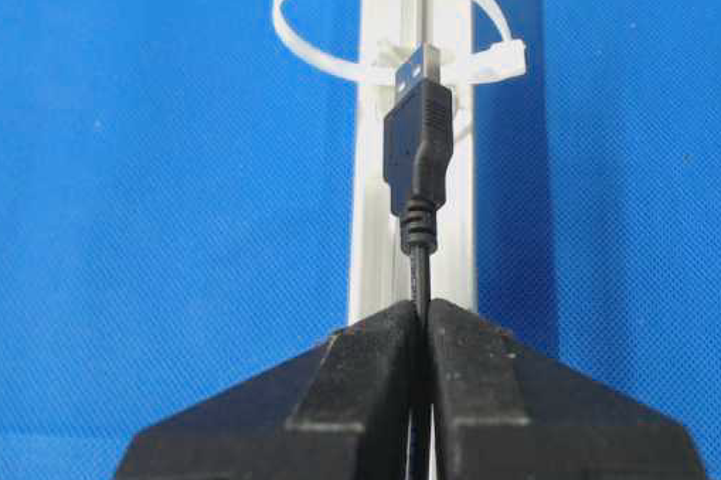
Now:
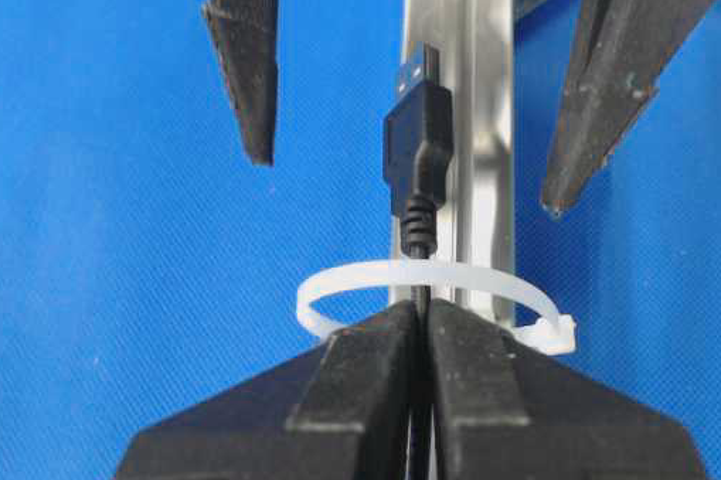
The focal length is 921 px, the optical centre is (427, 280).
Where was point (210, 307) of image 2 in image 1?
[204, 81]
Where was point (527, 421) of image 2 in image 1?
on the gripper
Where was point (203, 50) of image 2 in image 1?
out of view
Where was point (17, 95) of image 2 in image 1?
out of view
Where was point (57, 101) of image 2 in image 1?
out of view
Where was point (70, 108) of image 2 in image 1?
out of view
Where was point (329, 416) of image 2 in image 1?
on the gripper
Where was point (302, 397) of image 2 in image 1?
on the gripper
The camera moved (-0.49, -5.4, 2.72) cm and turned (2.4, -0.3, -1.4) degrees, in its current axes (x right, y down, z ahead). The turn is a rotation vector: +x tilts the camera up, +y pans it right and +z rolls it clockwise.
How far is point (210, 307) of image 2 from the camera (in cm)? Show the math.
In image 1: (204, 81)
Lens distortion: small
Corrected for the turn = (204, 81) rotated by (-2.4, 0.3, 1.4) degrees = (215, 116)
Disparity in y = 116 - 307 = -191 px
Pixels from centre = 116 - 280 = -164 px
Depth = (focal length * move down - pixels from centre * move ahead) / disparity = (921 * (-5.4) - (-164) * 2.72) / (-191) = (-4973.4 - (-446.08)) / (-191) = -4527.32 / (-191) = 23.7 cm
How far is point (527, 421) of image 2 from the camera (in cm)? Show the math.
In image 1: it moves with the camera, so can't triangulate
Estimated depth: about 9.6 cm
